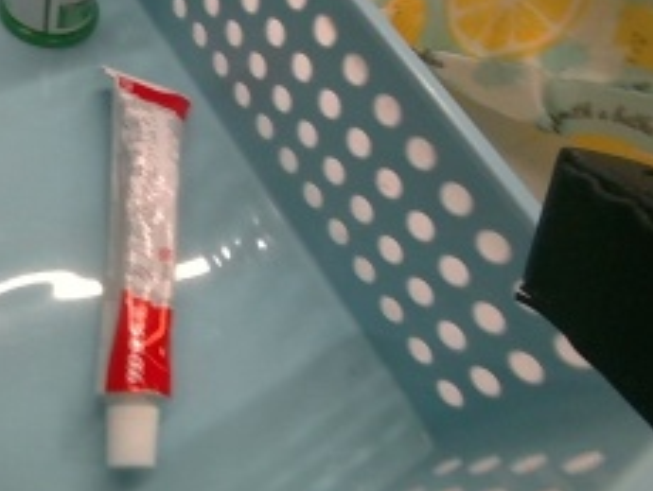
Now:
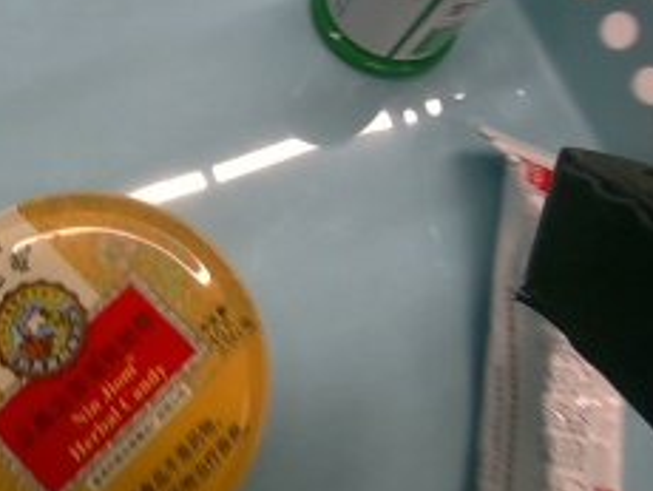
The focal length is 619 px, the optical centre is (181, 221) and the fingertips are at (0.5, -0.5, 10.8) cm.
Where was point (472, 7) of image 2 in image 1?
out of view
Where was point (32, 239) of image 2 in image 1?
out of view
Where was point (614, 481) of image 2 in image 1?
[170, 244]
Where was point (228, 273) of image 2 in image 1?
out of view
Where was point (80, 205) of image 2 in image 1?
out of view
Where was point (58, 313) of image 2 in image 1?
out of view
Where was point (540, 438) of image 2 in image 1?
[125, 224]
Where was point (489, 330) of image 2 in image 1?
[111, 183]
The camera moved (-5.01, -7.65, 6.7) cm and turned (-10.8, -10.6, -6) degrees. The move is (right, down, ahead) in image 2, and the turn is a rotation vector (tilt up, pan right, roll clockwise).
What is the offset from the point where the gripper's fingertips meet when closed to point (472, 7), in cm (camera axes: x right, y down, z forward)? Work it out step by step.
Same point in image 1: out of view, so can't triangulate
Depth by eye ~ 13.3 cm
Right of the camera = (x - centre x) * depth / focal length = (472 - 181) * 13.3 / 619 = 6.3 cm
Down from the camera = (y - centre y) * depth / focal length = (7 - 221) * 13.3 / 619 = -4.6 cm
From the fingertips = (right, down, depth) - fingertips = (6.3, -4.6, 13.3) - (0.5, -0.5, 10.8) = (5.8, -4.1, 2.5) cm
Between the fingers? no
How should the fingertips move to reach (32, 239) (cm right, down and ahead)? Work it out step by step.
Same point in image 1: out of view, so can't triangulate
Depth by eye ~ 11.9 cm
Right of the camera = (x - centre x) * depth / focal length = (32 - 181) * 11.9 / 619 = -2.9 cm
Down from the camera = (y - centre y) * depth / focal length = (239 - 221) * 11.9 / 619 = 0.3 cm
From the fingertips = (right, down, depth) - fingertips = (-2.9, 0.3, 11.9) - (0.5, -0.5, 10.8) = (-3.4, 0.8, 1.1) cm
Between the fingers? maybe
